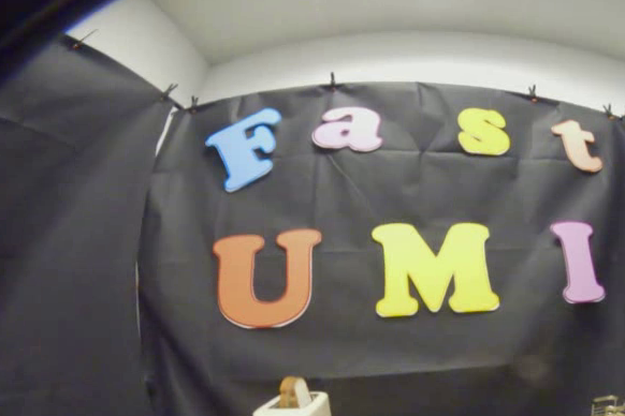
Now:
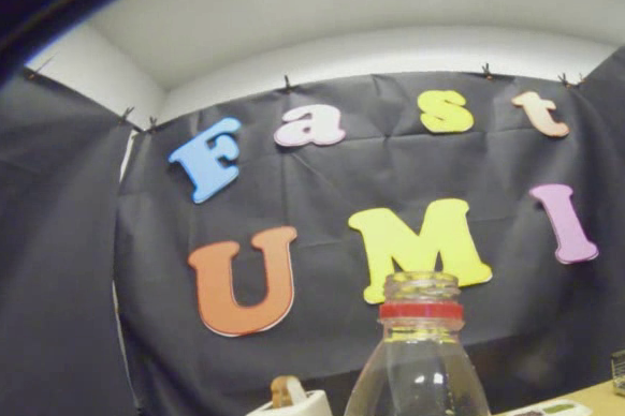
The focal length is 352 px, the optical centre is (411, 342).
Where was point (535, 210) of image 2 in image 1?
[552, 246]
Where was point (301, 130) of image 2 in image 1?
[339, 132]
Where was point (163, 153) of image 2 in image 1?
[201, 136]
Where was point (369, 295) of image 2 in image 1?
[381, 308]
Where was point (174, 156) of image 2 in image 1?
[211, 140]
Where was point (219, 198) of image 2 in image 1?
[250, 190]
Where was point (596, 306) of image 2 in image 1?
[592, 346]
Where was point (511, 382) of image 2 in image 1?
[499, 407]
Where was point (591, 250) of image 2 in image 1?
[598, 293]
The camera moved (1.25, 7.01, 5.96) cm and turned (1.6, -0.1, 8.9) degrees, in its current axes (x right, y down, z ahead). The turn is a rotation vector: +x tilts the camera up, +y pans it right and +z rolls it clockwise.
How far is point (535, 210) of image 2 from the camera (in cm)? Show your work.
Match in image 1: (552, 246)
Lens distortion: too large to triangulate
Depth ≈ 91.9 cm
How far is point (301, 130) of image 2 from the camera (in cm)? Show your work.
Match in image 1: (339, 132)
Lens distortion: too large to triangulate
Depth ≈ 88.7 cm
